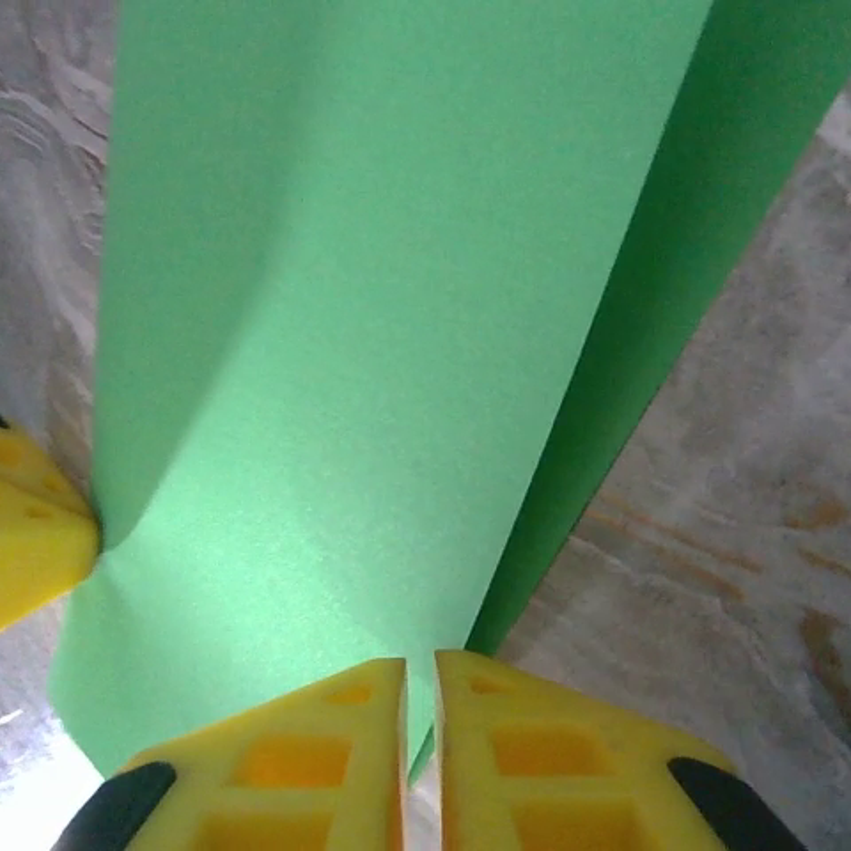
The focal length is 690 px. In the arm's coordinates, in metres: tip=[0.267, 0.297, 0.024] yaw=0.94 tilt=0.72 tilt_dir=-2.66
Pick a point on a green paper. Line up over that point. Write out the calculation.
Green paper: at (373, 195)
Spot straight below the gripper: (457, 663)
Gap right in the image ≈ -0.006 m
Gap up in the image ≈ 0.065 m
Image right, in the arm's axes = (cos(yaw), sin(yaw)) = (cos(0.94), sin(0.94)) = (0.590, 0.808)
Image up, in the arm's axes = (-sin(yaw), cos(yaw)) = (-0.808, 0.590)
Move = gap right × image right + gap up × image up = -0.006 × (0.590, 0.808) + 0.065 × (-0.808, 0.590) = (-0.056, 0.034) m
New position = tip + move = (0.267, 0.297) + (-0.056, 0.034) = (0.211, 0.331) m
Distance to move = √((-0.056)² + 0.034²) = 0.066 m
Already lined up (within 0.02 m)? 0.066 ≥ 0.02, so no
